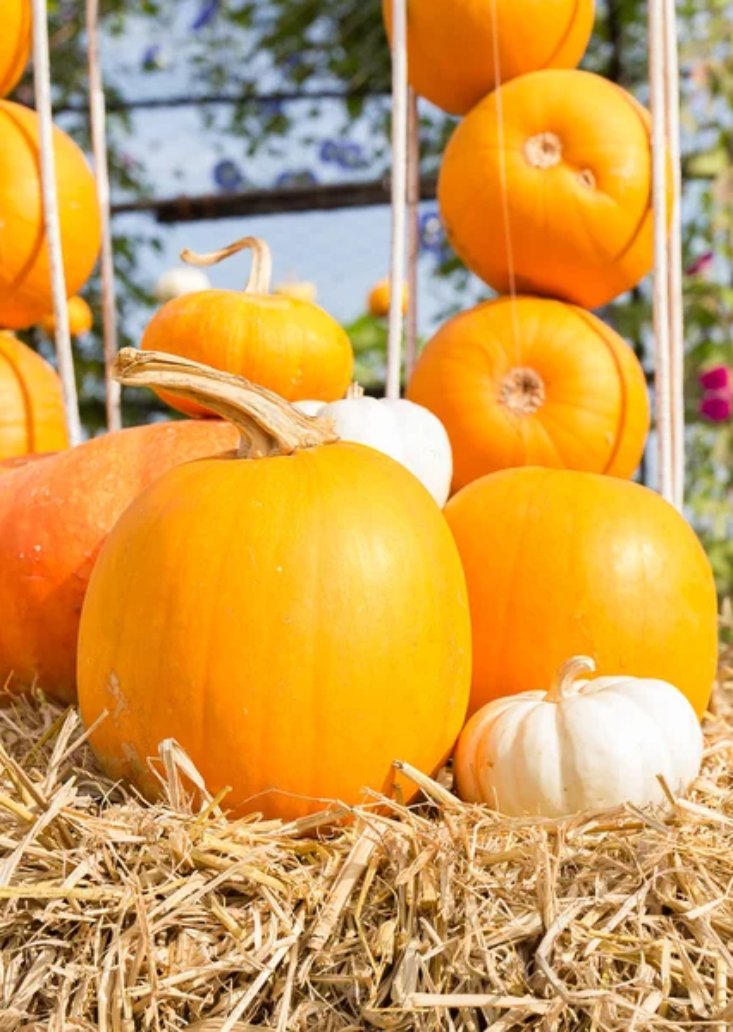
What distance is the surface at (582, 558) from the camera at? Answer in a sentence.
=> The surface at (582, 558) sits about 113.9 centimeters away.
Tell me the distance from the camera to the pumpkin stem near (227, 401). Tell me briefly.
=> Maybe 100.0 centimeters.
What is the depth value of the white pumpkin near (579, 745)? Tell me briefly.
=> Maybe 98.9 centimeters.
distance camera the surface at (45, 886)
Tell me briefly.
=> Approximately 88.2 centimeters.
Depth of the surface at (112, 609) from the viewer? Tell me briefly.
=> Depth: 100.1 centimeters.
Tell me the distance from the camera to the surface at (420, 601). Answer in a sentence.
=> The surface at (420, 601) sits about 99.5 centimeters away.
